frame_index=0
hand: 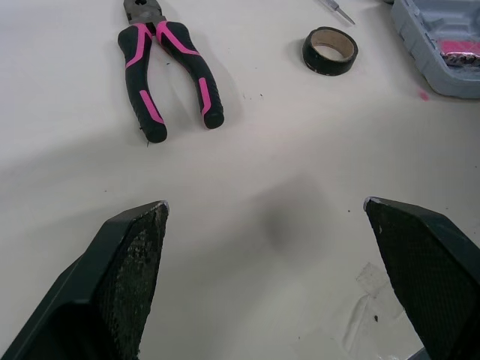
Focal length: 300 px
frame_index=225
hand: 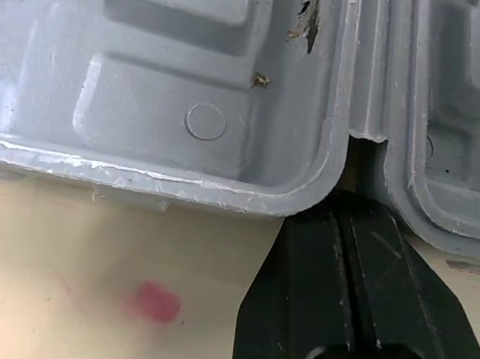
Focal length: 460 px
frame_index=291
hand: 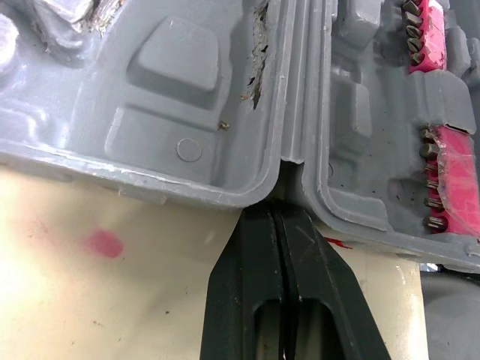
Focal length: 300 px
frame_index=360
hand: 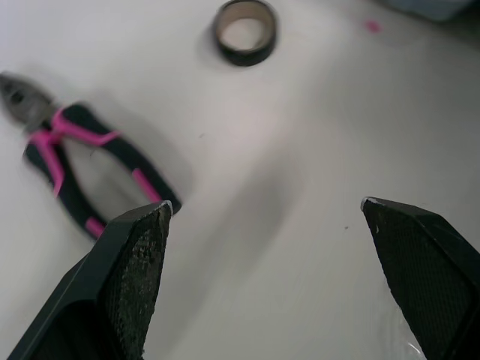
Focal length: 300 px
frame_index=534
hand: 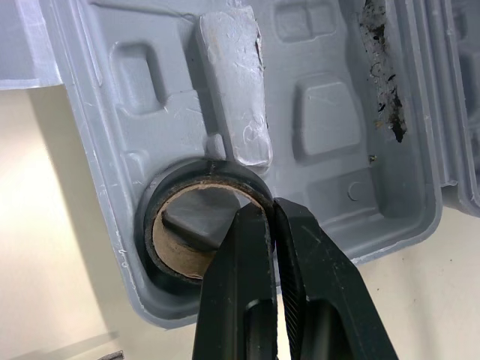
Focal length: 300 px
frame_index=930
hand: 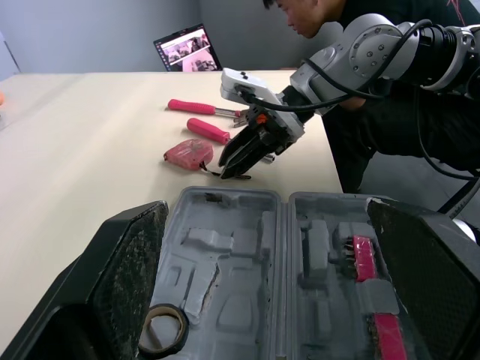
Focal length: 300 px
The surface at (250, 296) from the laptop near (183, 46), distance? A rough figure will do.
102cm
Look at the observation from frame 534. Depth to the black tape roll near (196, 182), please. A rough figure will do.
9cm
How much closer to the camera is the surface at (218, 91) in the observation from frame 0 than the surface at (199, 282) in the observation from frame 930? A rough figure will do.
8cm
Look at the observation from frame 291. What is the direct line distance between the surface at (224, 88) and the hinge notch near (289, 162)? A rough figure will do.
4cm
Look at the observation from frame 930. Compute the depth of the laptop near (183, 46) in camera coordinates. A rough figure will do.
106cm
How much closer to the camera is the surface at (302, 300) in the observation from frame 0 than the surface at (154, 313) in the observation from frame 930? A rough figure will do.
11cm
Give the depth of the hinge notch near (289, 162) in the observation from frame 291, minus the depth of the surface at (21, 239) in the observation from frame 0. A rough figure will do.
-4cm
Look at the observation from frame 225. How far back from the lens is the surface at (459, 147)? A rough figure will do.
11cm
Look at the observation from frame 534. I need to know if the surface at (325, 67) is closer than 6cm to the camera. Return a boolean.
false
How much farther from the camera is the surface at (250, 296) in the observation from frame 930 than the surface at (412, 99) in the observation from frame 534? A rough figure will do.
14cm
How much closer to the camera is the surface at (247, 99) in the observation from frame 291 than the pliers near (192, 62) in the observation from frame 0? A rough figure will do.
7cm
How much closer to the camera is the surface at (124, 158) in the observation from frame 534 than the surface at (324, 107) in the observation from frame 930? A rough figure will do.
22cm
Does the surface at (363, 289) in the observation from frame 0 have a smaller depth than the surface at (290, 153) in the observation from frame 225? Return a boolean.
false
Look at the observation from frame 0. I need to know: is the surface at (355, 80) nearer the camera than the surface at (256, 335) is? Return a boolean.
false
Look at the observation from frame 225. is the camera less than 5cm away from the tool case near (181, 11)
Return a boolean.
false
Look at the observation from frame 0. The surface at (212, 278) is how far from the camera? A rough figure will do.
12cm
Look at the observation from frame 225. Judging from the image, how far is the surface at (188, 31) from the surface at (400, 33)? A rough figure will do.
4cm
